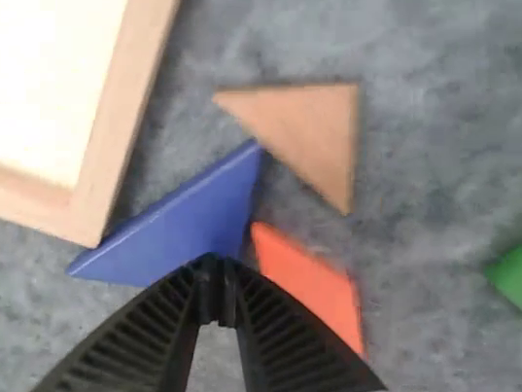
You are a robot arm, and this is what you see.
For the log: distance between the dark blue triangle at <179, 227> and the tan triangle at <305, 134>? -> 42 millimeters
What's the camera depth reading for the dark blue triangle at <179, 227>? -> 119 millimeters
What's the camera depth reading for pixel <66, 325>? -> 139 millimeters
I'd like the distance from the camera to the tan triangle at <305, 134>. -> 110 millimeters
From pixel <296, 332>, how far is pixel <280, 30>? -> 70 millimeters
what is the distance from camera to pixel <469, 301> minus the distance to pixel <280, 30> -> 35 millimeters
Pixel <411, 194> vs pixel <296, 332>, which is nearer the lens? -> pixel <296, 332>
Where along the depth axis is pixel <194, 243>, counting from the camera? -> 121 millimeters
